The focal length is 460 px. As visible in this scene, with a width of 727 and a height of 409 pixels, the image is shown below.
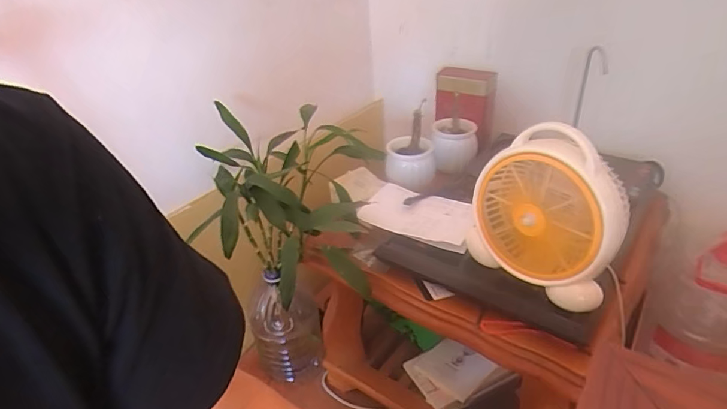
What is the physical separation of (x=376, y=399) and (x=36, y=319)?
0.968 metres

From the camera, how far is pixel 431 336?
108.8 centimetres

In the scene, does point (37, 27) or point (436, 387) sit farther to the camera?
point (436, 387)

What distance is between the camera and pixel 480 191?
752mm

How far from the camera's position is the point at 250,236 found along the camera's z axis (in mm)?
959

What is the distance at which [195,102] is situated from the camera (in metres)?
0.950

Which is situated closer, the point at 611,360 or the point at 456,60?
the point at 611,360

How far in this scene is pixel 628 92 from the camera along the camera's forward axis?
103.0 cm

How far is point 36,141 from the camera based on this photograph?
206 millimetres

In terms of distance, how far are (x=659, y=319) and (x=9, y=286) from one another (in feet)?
3.802

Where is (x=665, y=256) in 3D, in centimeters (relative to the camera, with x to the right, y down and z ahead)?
(66.4, 11.5, 101.7)

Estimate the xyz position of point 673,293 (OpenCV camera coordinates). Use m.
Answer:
(0.652, 0.187, 0.972)

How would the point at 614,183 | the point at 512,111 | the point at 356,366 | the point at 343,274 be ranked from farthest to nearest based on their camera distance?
the point at 512,111, the point at 356,366, the point at 343,274, the point at 614,183

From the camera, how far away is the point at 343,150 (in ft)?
3.059

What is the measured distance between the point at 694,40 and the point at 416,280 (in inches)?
27.84

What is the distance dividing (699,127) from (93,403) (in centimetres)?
127.5

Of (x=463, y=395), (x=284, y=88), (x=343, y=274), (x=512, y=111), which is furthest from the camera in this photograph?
(x=284, y=88)

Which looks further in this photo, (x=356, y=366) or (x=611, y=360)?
(x=356, y=366)

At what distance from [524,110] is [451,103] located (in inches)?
10.51

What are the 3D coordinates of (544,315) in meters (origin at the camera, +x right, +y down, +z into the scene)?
(0.268, 0.164, 0.684)

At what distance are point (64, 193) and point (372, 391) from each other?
986mm

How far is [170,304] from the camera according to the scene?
26.4 cm

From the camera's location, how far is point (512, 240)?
75.5 centimetres
